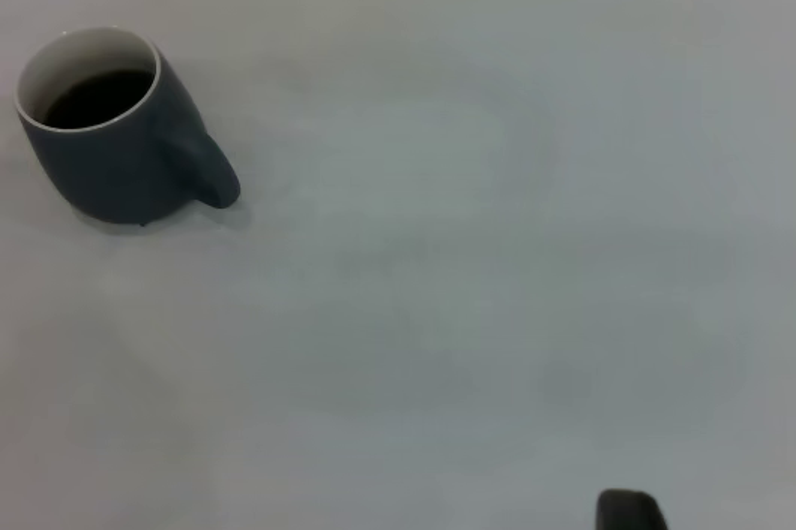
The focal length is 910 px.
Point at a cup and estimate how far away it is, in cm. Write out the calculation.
Pixel: (113, 131)
Edge pixels: (48, 177), (189, 95)
Size in pixels = sqrt((189 - 48)^2 + (177 - 95)^2) = 163 px
Physical size: about 9.4 cm
Distance from the camera = focal length * physical size / size in pixels = 910 * 9.4 / 163 = 52.5 cm
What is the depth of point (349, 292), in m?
0.544
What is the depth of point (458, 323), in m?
0.534
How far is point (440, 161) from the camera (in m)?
0.592
